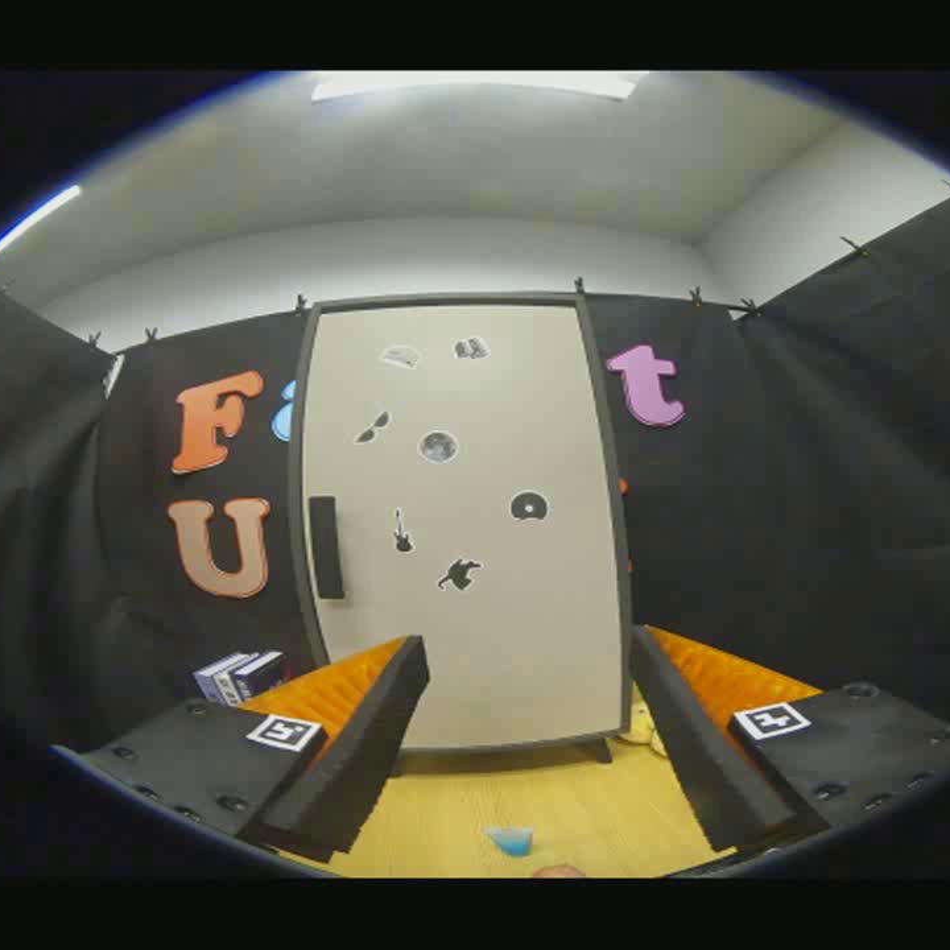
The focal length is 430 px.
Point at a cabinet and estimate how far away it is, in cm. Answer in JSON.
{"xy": [463, 528], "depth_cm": 51.1}
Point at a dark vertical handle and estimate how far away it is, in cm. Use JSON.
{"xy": [325, 546], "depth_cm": 46.8}
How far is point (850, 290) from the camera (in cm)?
83.3
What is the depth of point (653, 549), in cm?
106.3
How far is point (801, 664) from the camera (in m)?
0.968
